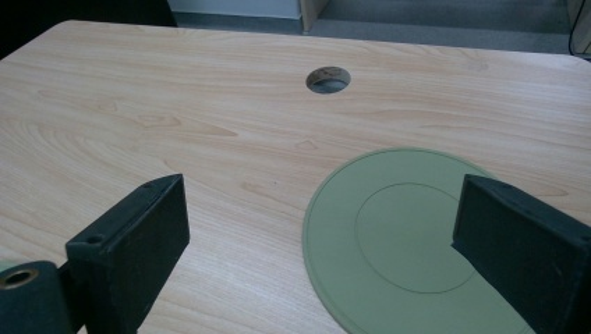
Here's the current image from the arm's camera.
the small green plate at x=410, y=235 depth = 8.3 in.
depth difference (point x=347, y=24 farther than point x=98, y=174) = 48.7 in.
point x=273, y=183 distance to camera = 10.3 in.
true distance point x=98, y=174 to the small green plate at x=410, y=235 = 11.5 in.
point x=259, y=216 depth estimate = 9.6 in.
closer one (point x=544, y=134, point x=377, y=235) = Point x=377, y=235.
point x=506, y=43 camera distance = 49.5 in.
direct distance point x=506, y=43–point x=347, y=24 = 27.9 in.
